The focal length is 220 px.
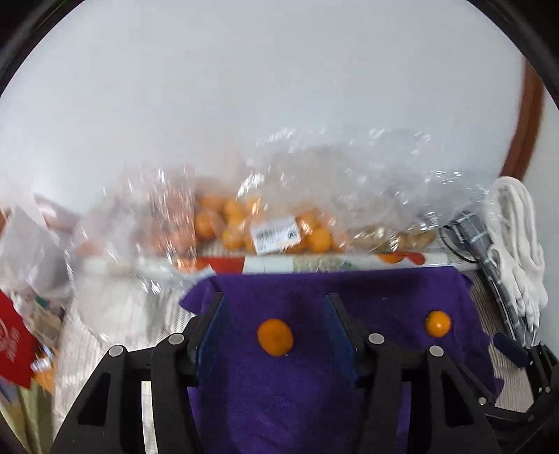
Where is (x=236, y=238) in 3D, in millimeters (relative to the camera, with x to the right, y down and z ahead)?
(-50, -4, 265)

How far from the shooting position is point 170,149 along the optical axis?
0.858 feet

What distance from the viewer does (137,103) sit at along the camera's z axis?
0.205 metres

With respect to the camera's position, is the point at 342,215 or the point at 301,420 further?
the point at 342,215

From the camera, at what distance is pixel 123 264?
21.7cm

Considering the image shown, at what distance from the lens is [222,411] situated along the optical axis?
14.3 centimetres

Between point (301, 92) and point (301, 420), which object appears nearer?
point (301, 420)

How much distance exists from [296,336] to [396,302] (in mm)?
130

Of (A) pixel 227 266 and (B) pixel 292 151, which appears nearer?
(A) pixel 227 266

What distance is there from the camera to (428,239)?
0.286 m

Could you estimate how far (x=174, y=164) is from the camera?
257 millimetres

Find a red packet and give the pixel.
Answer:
(14, 346)

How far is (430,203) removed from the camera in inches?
9.26

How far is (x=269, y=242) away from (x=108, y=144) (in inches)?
11.80

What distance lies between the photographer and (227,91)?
218mm

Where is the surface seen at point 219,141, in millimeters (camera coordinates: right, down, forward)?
(-76, -135, 259)

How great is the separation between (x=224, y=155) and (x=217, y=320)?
23.9 cm

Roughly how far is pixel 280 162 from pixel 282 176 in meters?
0.020
